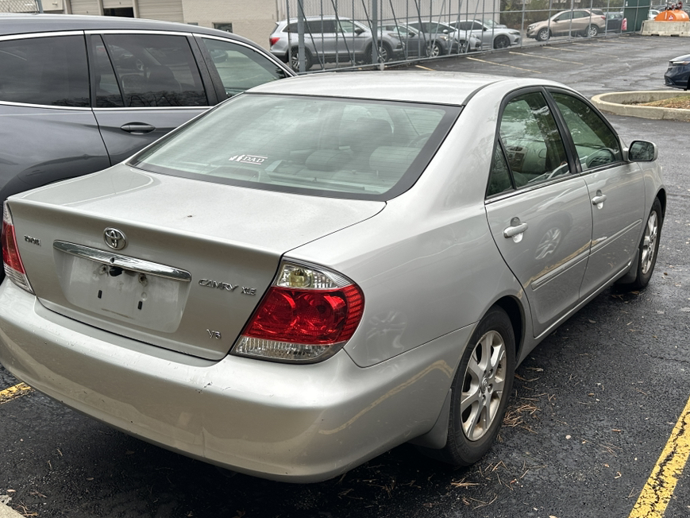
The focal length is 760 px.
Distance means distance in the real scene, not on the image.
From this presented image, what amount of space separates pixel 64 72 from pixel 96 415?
9.05ft

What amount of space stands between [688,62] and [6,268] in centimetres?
1759

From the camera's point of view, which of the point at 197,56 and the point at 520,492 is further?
the point at 197,56

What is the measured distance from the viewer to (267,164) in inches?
126

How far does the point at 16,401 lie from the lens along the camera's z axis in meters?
3.77

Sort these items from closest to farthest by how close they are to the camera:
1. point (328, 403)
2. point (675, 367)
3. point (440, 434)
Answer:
point (328, 403)
point (440, 434)
point (675, 367)

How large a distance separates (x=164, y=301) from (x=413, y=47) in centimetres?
2503

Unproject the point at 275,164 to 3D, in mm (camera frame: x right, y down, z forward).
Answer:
(-289, -394, 3187)

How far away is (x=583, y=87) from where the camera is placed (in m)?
20.5

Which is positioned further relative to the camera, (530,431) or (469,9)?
(469,9)

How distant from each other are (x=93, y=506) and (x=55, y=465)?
38cm

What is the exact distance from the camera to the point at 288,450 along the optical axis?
2.35 m

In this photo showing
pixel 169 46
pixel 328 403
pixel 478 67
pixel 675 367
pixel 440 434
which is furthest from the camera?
pixel 478 67

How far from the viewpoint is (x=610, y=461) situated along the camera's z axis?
10.7ft

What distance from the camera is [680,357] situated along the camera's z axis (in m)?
4.36

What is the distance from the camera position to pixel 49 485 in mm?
3055

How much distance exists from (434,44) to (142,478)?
2633 cm

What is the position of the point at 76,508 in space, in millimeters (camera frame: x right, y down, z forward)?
(-1026, 951, 2908)

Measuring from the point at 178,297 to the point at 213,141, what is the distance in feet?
3.94

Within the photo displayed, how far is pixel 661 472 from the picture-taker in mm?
3181

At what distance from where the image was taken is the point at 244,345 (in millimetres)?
2428

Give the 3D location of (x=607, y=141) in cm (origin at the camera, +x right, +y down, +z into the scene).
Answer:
(162, -73, 465)
